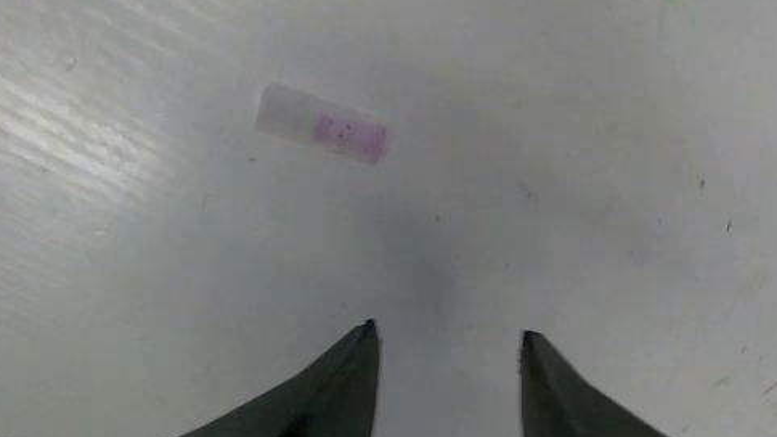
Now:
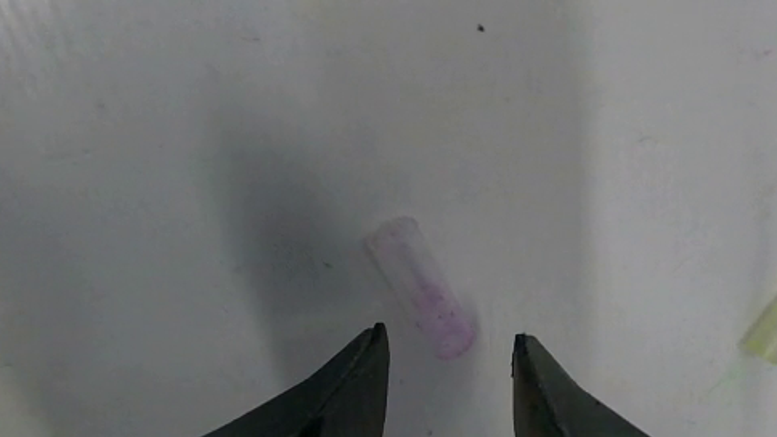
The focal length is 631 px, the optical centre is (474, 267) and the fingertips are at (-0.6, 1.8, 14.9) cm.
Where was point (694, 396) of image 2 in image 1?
[650, 38]
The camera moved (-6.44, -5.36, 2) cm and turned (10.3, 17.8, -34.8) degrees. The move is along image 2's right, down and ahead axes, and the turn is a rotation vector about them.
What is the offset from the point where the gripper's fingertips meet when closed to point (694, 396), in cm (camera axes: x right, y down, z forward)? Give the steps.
Same point in image 1: (650, 38)
Lens distortion: small
Without the rotation = (650, 38) rotated by (-10.3, -17.8, 34.8) degrees = (515, 235)
Shift in x = 515 - 694 = -179 px
Pixels from centre = 515 - 474 = 41 px
Depth = (focal length · move right - pixels from centre · move ahead) / shift = (631 · (-6.44) - 41 · 2) / (-179) = (-4063.64 - 82) / (-179) = -4145.64 / (-179) = 23.2 cm
Right of the camera = (x - centre x) · depth / focal length = (694 - 474) · 23.2 / 631 = 8.1 cm
Down from the camera = (y - centre y) · depth / focal length = (396 - 267) · 23.2 / 631 = 4.7 cm
Offset = (right, down, depth) - fingertips = (8.1, 4.7, 23.2) - (-0.6, 1.8, 14.9) = (8.7, 2.9, 8.3) cm
Between the fingers? no
